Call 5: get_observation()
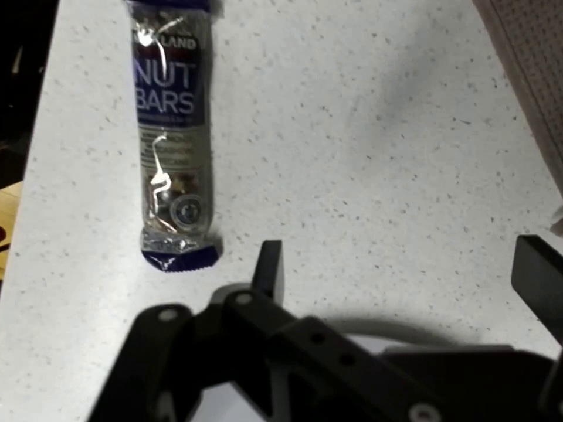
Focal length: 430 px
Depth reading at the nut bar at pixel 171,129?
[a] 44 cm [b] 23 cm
[b]
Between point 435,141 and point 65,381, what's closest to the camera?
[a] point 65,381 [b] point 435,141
[b]
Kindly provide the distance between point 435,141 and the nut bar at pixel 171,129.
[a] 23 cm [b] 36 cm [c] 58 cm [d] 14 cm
[d]
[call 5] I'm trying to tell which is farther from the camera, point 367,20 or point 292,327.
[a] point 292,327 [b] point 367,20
[b]
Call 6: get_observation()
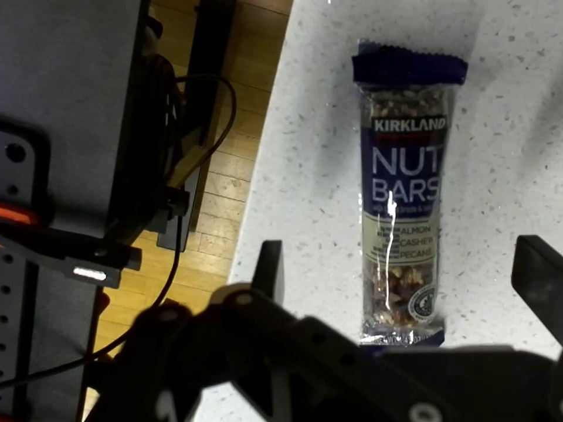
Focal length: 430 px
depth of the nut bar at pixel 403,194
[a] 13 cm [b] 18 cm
[b]
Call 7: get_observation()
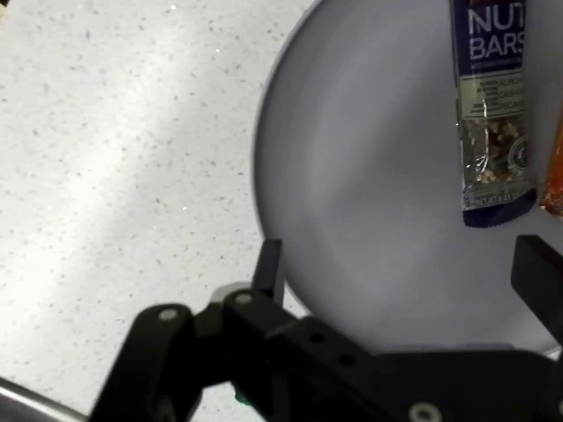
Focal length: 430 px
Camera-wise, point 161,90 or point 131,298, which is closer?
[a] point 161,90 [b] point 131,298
[a]
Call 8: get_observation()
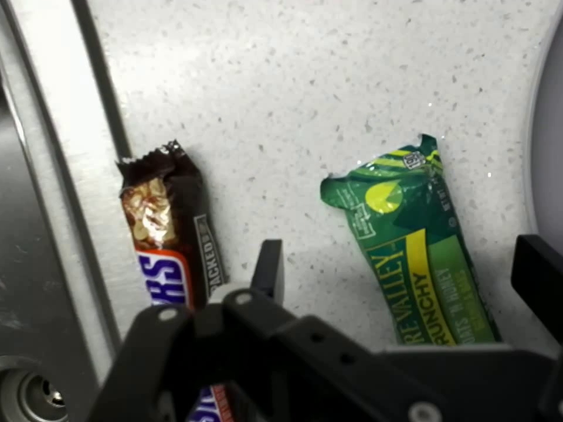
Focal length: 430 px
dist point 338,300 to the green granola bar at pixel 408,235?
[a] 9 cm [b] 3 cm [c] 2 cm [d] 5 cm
[d]
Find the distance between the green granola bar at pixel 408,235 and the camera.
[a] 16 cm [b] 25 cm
[a]
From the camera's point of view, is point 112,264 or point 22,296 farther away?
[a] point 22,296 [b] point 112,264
[a]
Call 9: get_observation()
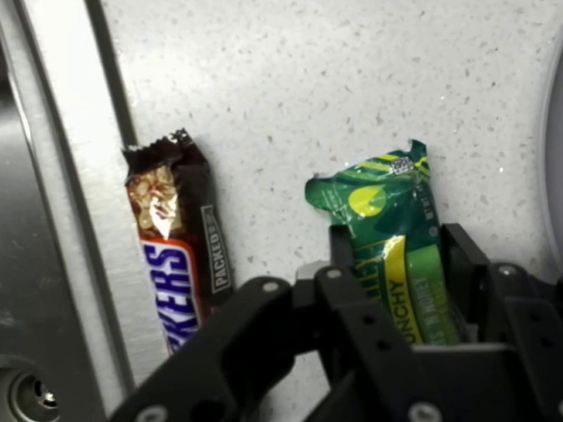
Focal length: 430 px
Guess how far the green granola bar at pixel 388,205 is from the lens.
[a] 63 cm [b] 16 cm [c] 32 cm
[b]
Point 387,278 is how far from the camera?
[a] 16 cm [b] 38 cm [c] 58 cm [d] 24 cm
[a]
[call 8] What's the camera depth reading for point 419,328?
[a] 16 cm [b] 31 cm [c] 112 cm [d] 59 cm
[a]
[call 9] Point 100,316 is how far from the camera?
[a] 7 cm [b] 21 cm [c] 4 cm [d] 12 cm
[b]
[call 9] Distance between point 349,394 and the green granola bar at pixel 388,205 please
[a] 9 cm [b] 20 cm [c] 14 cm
[a]
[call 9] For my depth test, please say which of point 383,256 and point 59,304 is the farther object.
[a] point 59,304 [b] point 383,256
[a]
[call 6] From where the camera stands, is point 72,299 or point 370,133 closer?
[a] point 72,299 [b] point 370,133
[b]
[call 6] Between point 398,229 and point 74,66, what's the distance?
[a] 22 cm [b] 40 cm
[a]
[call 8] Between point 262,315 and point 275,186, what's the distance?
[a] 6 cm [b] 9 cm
[b]
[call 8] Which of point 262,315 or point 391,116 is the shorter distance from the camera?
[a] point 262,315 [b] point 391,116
[a]
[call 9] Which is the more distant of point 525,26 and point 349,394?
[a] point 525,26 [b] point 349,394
[a]
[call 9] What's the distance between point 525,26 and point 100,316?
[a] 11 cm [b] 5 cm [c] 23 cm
[c]
